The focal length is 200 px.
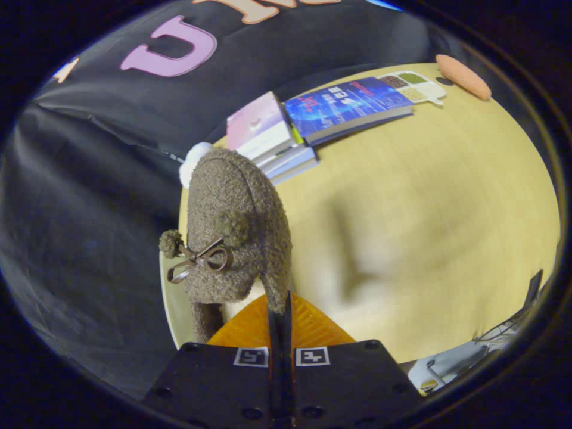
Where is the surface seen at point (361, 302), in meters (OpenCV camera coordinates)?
(0.131, 0.172, 0.284)

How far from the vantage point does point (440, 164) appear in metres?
0.258

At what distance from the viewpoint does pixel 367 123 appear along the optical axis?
1.106ft

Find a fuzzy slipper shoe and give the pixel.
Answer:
(236, 226)

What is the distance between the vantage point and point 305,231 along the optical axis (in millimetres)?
378

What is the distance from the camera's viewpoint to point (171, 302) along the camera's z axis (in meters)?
0.284

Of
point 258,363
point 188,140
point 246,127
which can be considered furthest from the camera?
point 188,140

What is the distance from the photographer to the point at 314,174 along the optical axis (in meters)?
0.398

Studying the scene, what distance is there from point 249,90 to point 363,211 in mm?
648

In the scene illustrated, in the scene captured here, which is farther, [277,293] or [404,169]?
[404,169]

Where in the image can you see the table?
[432,208]

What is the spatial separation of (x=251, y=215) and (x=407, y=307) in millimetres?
304

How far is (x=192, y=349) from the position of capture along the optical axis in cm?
5.8

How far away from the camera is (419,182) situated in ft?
0.906

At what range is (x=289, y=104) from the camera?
416 millimetres

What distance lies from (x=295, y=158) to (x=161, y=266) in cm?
36.6

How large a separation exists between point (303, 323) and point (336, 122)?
37.8 centimetres

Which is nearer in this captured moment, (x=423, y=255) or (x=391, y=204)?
(x=423, y=255)

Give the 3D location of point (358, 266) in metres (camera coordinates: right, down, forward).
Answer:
(0.124, 0.101, 0.305)
